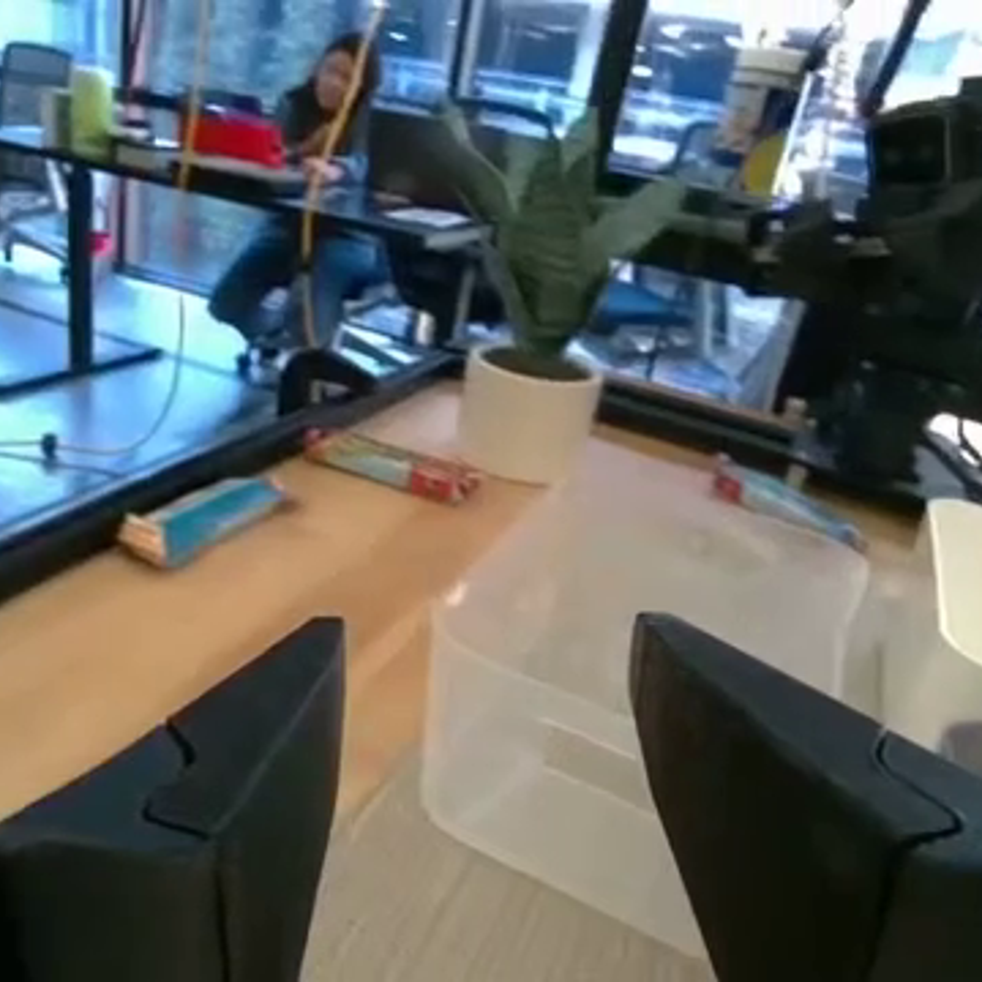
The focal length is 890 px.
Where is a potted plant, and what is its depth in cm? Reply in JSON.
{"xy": [566, 230], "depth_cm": 58.4}
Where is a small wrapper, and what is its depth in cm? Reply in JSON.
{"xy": [165, 536], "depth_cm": 45.1}
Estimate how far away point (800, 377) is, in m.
0.959
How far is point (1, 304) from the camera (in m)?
3.751
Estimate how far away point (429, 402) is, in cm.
73.5
